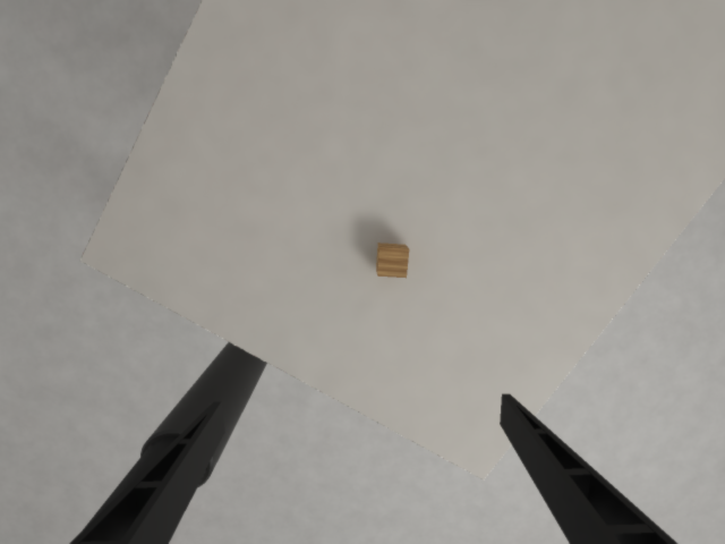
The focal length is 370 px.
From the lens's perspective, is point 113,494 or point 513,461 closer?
point 113,494

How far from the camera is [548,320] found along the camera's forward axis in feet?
1.468

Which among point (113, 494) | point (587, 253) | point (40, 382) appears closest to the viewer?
point (113, 494)

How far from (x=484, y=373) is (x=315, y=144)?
33.7 cm

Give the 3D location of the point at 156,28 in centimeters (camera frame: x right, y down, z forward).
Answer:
(-58.3, -68.9, 105.6)

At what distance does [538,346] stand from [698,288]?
1.216 m

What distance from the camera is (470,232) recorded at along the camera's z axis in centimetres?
42.3

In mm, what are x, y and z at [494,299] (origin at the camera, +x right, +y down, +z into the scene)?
(156, 33, 441)

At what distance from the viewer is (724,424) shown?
137.1 cm

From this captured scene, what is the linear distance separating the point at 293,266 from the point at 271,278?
30mm

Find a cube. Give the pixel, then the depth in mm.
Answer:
[392, 260], 396 mm

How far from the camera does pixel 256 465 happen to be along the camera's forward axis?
137.5cm

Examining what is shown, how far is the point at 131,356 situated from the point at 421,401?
3.892ft

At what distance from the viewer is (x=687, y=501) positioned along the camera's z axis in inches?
56.84

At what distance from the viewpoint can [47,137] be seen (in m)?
1.114

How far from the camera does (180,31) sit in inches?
41.65

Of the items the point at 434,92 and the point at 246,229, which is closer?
the point at 434,92

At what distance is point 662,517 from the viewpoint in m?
1.458
